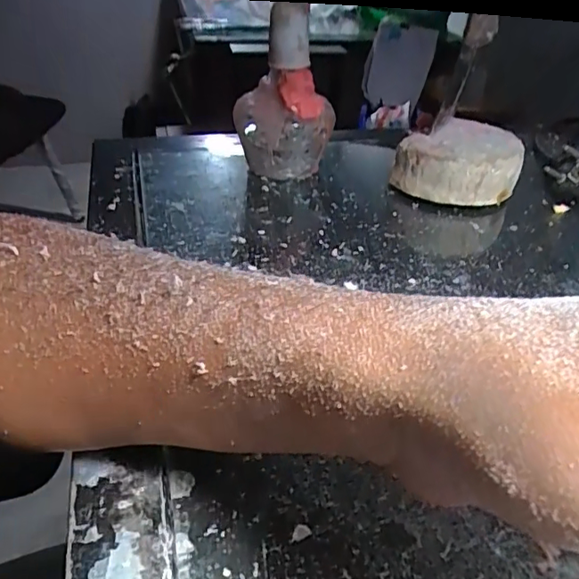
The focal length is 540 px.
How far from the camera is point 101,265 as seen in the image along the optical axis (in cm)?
18.6

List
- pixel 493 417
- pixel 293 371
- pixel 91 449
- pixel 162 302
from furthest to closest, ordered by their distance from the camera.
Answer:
pixel 91 449
pixel 162 302
pixel 293 371
pixel 493 417

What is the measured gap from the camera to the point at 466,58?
359 mm

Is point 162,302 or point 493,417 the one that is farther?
point 162,302

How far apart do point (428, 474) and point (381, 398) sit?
0.031 meters

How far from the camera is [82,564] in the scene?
6.88 inches

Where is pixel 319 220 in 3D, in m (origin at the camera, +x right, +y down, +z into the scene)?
(0.020, -0.046, 0.360)

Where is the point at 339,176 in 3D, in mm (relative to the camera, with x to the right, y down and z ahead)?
(38, -85, 407)

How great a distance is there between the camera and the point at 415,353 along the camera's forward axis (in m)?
0.127

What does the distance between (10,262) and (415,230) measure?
10.11 inches

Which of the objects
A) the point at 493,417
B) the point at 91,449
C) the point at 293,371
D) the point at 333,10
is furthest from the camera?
the point at 333,10

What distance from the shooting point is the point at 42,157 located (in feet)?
6.364

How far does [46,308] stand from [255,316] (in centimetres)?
7.8

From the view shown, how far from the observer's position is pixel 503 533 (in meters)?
0.188

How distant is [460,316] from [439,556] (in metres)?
0.098

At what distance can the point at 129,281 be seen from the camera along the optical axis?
17.6cm

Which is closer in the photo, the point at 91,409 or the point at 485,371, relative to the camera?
the point at 485,371

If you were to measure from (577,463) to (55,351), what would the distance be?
0.151 meters

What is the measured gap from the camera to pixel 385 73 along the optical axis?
845mm

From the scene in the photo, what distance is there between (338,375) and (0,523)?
3.306 feet

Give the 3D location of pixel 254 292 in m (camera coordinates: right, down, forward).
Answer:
(-0.010, 0.001, 0.155)

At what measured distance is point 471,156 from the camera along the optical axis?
1.171ft

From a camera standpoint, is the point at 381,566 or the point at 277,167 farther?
the point at 277,167
